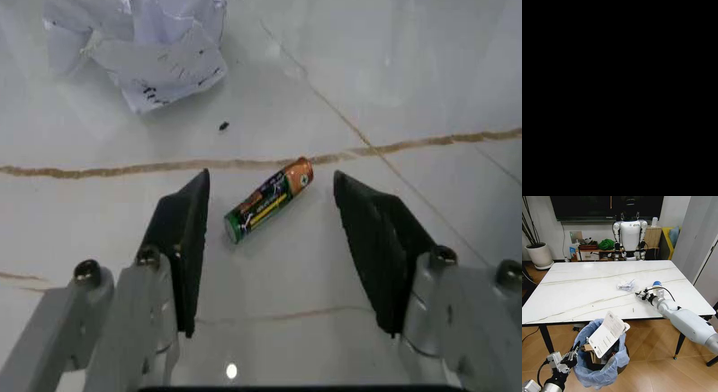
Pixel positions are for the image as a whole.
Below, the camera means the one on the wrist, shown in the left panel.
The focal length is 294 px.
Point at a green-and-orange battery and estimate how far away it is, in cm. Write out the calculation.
Position in the image: (269, 212)
Edge pixels: (227, 231), (311, 164)
Size in the image = √((311 - 227)² + (231 - 164)²) = 107 px
Physical size ≈ 4.8 cm
Distance from the camera = focal length · physical size / size in the image = 294 · 4.8 / 107 = 13.2 cm
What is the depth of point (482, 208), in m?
0.126
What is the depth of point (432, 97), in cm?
17.0
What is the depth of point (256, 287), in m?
0.114
